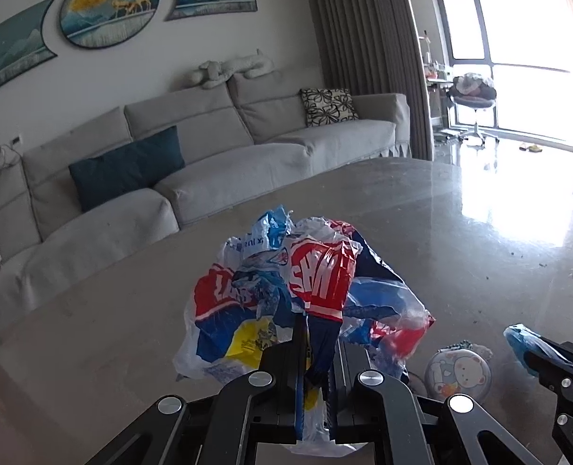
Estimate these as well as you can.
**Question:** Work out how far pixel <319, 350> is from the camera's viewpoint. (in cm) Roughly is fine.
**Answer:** 8 cm

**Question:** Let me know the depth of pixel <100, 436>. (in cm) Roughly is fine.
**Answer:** 18 cm

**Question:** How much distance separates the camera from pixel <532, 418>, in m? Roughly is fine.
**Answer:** 0.12 m

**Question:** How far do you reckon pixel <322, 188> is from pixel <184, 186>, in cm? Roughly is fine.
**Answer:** 74 cm

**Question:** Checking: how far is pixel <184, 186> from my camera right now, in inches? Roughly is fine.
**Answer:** 46 in

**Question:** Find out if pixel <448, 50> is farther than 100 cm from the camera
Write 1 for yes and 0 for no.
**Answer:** 1

